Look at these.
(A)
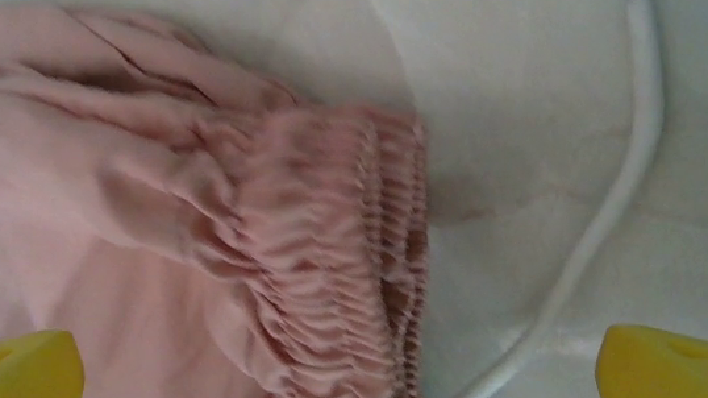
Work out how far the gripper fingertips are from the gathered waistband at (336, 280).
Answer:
My estimate: 1.1 inches.
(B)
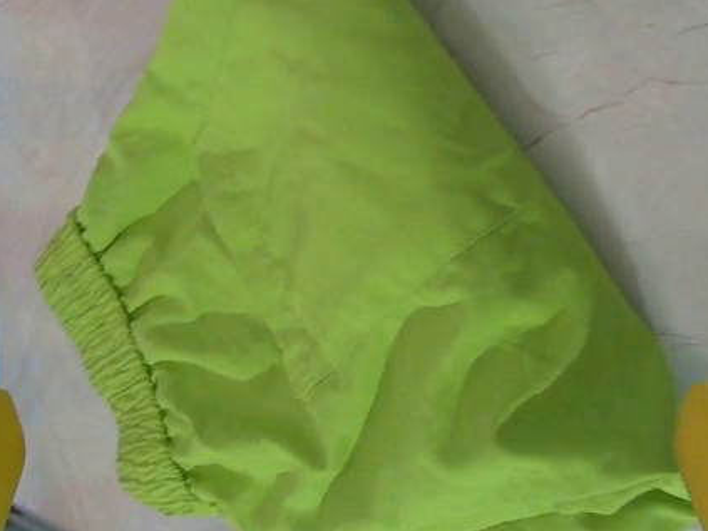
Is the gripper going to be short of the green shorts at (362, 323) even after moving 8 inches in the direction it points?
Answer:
no
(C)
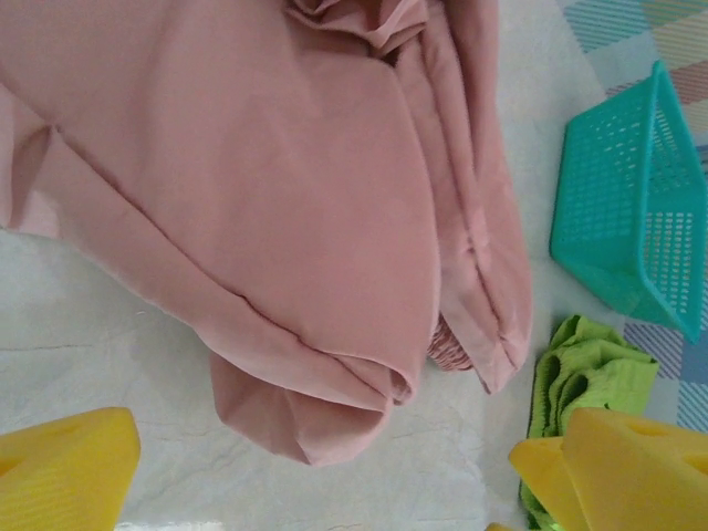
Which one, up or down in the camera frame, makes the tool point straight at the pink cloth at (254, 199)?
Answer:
That's a move up.
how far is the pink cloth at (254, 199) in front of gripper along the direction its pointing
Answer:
4.8 inches from the fingertips.
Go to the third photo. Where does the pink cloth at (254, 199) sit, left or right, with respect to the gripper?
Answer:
Easy: left.
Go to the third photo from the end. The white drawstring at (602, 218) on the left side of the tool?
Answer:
no
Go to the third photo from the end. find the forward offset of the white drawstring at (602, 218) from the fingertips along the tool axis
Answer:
1.6 inches forward.
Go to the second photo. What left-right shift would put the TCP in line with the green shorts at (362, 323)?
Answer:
Looks like 0.3 inches right.
